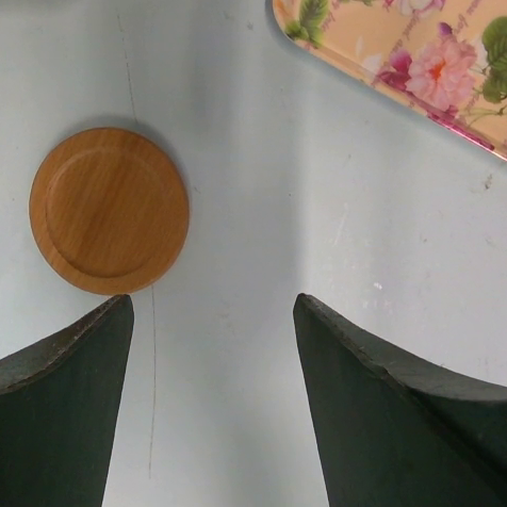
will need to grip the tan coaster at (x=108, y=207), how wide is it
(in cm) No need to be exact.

9 centimetres

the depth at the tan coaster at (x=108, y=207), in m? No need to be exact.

0.22 metres

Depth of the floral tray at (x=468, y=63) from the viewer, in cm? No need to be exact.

19 centimetres

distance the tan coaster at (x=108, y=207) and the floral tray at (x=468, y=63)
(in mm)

188 millimetres

